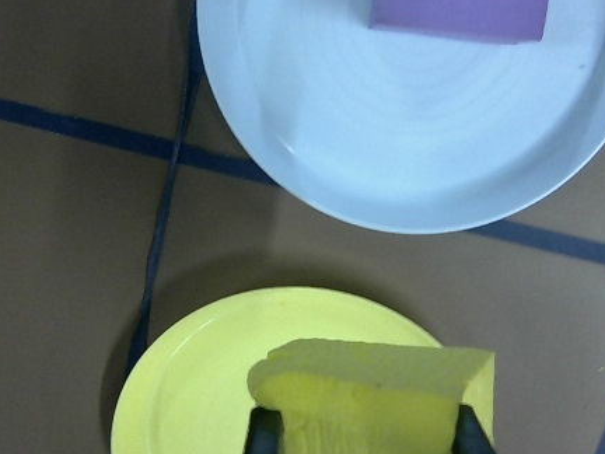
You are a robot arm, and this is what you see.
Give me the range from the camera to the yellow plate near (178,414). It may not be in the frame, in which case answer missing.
about 336 mm
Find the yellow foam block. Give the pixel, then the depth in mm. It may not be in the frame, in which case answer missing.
(371,414), 147 mm
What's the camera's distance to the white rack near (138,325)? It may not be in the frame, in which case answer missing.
missing
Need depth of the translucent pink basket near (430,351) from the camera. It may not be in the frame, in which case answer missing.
missing
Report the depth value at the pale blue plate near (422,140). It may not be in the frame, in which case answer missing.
about 292 mm
